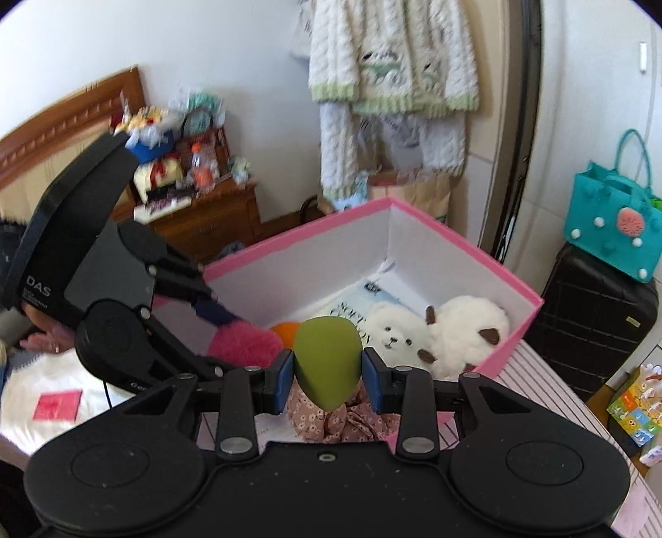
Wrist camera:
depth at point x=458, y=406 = 83 mm
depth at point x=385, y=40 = 633 mm
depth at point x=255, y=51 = 1009 mm
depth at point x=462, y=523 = 34 mm
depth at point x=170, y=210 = 917 mm
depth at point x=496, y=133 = 887 mm
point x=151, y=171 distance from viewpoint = 935 mm
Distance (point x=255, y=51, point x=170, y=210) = 791 mm
